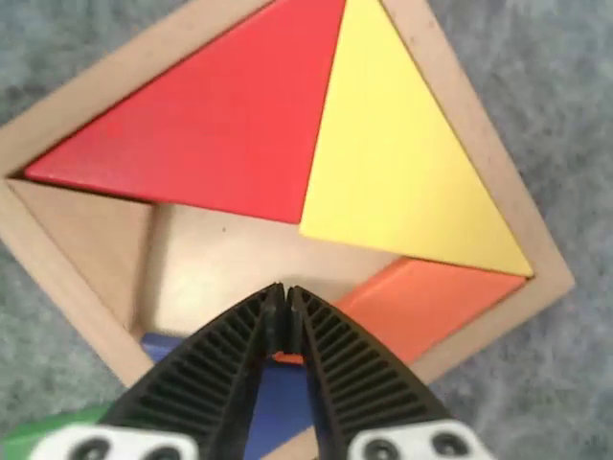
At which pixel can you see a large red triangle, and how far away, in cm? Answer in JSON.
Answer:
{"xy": [212, 126], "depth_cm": 11.9}

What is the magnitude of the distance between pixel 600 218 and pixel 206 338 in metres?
0.125

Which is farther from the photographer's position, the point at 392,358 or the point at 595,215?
the point at 595,215

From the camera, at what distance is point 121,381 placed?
131 mm

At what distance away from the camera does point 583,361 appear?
0.479 ft

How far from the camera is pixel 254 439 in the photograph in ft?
0.451

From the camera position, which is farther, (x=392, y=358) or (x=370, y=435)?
(x=392, y=358)

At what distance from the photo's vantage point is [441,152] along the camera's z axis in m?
0.126

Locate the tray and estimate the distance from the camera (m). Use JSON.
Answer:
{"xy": [476, 144], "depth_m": 0.127}

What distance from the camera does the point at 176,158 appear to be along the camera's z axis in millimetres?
120

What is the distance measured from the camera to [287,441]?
139mm

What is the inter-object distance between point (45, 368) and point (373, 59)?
0.129m

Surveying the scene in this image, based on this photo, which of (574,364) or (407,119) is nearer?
(407,119)

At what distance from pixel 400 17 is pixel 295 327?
0.089m

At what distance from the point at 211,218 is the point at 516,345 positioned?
0.347 ft

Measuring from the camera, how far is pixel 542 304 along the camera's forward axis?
5.43 inches

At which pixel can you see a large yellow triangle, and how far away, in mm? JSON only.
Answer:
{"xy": [402, 172], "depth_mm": 126}

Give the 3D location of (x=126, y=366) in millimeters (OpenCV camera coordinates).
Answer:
(-51, 41, 127)

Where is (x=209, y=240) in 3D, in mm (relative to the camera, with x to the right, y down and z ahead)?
(-28, 5, 129)

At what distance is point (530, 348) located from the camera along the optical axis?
0.469ft
